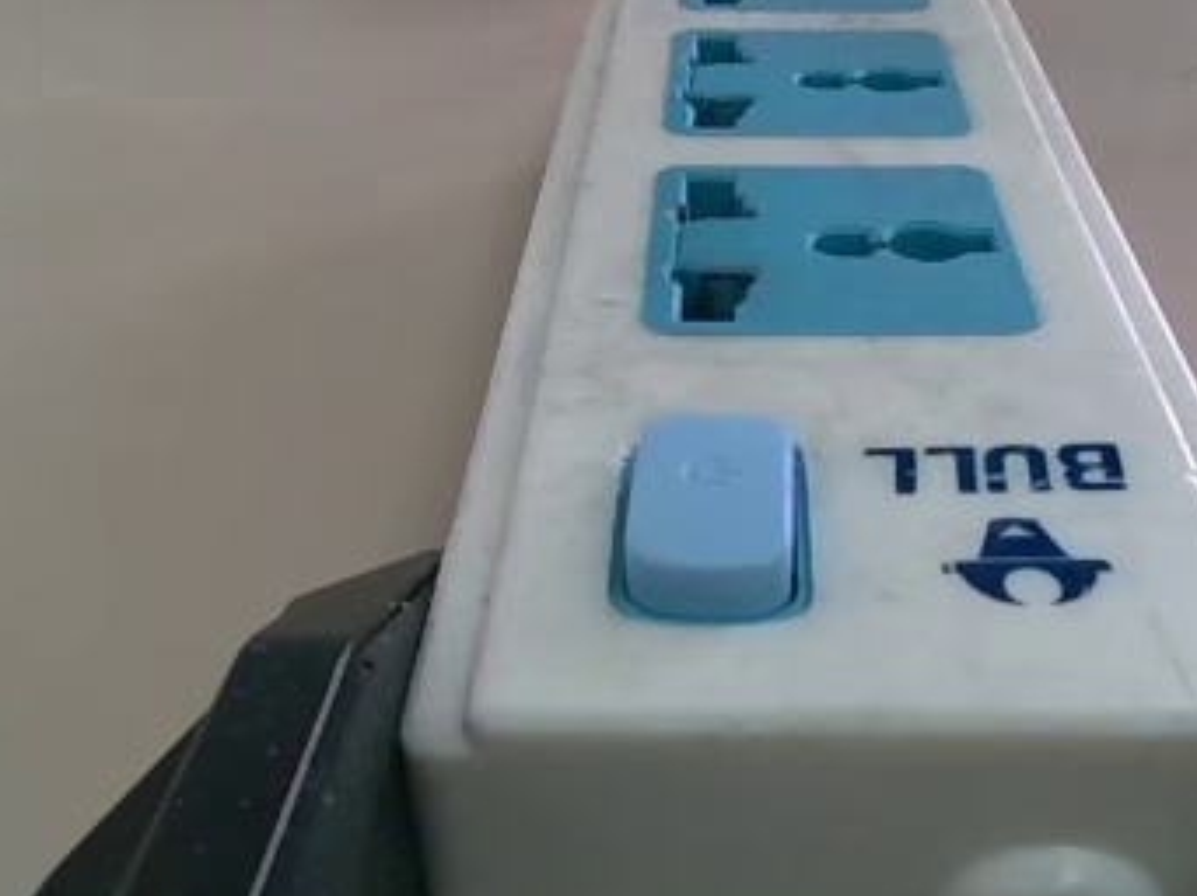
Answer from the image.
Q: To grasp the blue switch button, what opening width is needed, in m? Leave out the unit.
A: 0.012
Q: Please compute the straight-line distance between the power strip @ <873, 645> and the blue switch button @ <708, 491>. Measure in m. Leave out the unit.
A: 0.016
